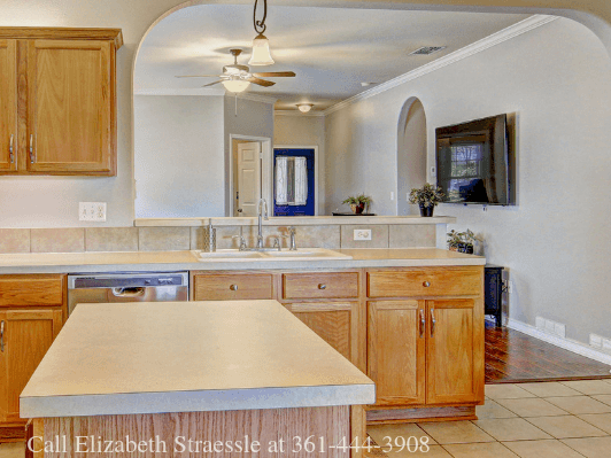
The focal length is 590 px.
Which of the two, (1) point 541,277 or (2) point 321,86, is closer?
(1) point 541,277

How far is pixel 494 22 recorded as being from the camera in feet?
17.0

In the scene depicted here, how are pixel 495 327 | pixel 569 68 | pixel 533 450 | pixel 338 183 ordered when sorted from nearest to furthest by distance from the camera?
pixel 533 450 < pixel 569 68 < pixel 495 327 < pixel 338 183

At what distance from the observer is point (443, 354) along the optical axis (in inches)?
132

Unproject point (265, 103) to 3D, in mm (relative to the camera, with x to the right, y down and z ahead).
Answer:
(-632, -1954, 9172)

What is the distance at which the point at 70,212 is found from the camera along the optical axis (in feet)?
10.9

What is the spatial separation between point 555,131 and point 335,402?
174 inches

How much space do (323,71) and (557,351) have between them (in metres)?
4.00

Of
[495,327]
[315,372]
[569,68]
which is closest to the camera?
[315,372]

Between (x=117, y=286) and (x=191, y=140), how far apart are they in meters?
5.51

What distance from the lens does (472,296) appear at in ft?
11.1

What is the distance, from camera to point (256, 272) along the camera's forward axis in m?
3.07

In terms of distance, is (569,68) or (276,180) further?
(276,180)

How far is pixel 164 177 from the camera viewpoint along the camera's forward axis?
8.05m

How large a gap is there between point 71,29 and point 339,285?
1.95m

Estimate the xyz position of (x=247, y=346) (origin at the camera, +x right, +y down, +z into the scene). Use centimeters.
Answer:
(-15, 28, 147)

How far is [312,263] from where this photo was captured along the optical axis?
124 inches

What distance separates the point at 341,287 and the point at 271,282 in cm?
37

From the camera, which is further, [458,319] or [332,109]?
[332,109]

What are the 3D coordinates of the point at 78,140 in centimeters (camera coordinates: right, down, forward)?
(-120, -47, 299)

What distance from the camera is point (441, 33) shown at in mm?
5531

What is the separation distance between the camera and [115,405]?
3.59ft

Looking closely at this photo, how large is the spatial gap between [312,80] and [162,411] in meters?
7.10
